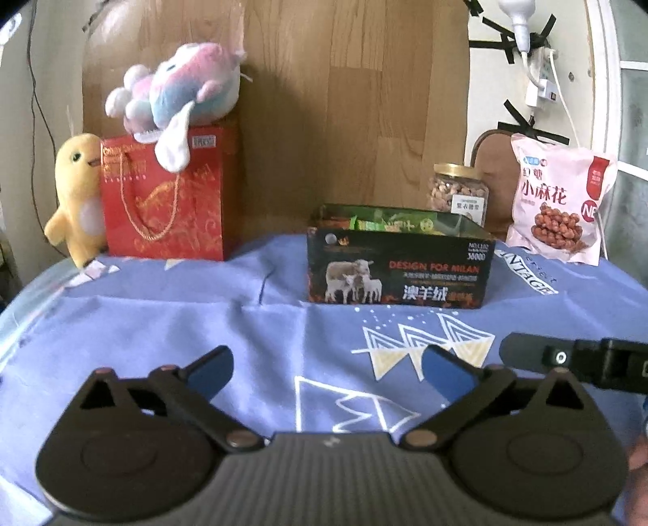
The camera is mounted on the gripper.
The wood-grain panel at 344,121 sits 458 mm from the camera.
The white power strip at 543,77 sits 373 mm from the camera.
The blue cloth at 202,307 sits 298 mm from the camera.
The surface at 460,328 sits 283 mm from the camera.
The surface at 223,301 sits 311 mm from the camera.
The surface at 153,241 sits 388 mm from the camera.
